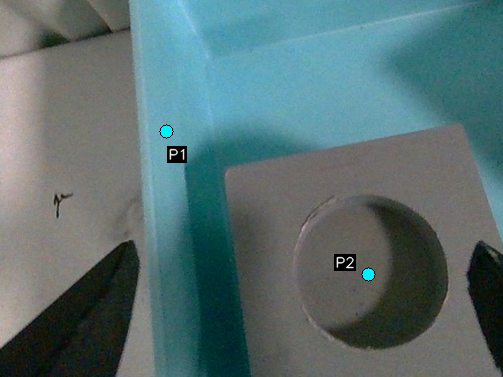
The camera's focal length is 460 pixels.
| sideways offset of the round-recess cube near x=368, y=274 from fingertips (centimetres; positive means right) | 3.2 |
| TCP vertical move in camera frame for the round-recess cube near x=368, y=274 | down |
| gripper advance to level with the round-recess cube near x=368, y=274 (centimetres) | 4.0 |
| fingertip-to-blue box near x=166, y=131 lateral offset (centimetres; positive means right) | -4.2 |
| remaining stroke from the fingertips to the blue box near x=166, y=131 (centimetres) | 8.4 |
